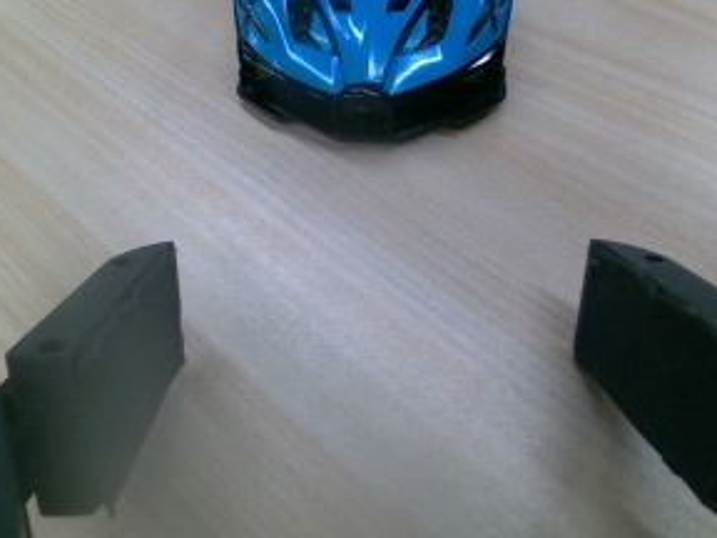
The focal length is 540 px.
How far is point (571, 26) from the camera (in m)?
0.147
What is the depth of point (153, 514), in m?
0.093
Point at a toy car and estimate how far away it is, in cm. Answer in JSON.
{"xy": [374, 26], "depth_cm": 12.3}
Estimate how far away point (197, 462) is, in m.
0.097
